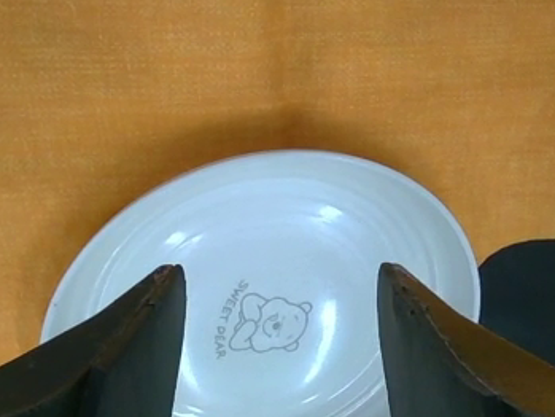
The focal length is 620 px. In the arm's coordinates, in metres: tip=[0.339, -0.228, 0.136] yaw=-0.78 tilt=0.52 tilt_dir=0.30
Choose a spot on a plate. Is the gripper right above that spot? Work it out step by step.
Plate: at (279, 237)
Where the gripper would land: (210, 136)
Error right in the picture ≈ 0.027 m
Error up in the picture ≈ -0.049 m
Picture right, in the arm's axes = (cos(yaw), sin(yaw)) = (cos(-0.78), sin(-0.78)) = (0.711, -0.703)
Picture up, in the arm's axes = (-sin(yaw), cos(yaw)) = (0.703, 0.711)
Move = error right · picture right + error up · picture up = 0.027 · (0.711, -0.703) + (-0.049) · (0.703, 0.711) = (-0.015, -0.054) m
Target = tip + move = (0.339, -0.228) + (-0.015, -0.054) = (0.324, -0.282) m
Distance to move = √((-0.015)² + (-0.054)²) = 0.056 m
Lined up (within 0.02 m)? 0.056 ≥ 0.02, so no
